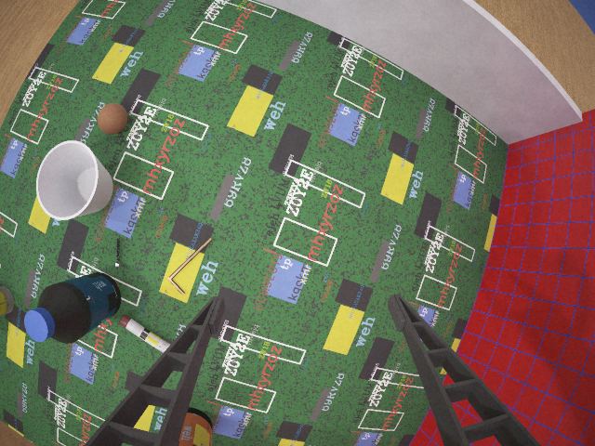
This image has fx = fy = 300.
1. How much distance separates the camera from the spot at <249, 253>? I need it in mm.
375 mm.
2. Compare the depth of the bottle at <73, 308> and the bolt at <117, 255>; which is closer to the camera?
The bottle.
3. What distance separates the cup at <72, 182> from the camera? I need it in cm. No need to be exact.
32 cm.
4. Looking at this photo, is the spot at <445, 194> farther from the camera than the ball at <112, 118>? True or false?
True.
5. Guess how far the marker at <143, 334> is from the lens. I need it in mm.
327 mm.
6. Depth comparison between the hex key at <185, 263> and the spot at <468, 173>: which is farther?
The spot at <468, 173>.
